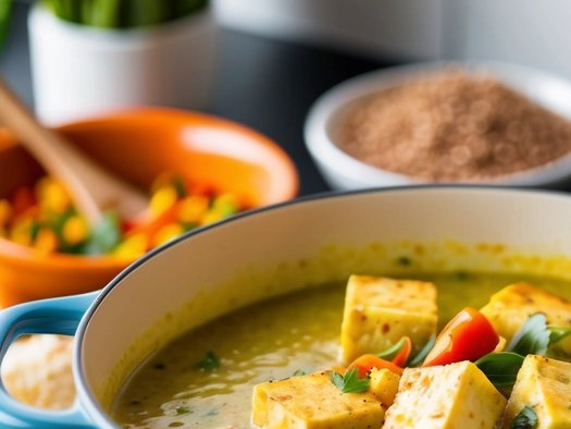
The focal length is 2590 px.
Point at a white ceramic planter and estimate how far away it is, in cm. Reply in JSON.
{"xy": [120, 65], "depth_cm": 143.3}
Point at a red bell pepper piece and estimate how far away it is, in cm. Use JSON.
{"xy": [463, 339], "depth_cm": 97.2}
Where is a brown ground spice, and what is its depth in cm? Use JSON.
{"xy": [454, 130], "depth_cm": 133.8}
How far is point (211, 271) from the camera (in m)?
0.999
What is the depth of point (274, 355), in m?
1.022
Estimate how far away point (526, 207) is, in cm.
103.1
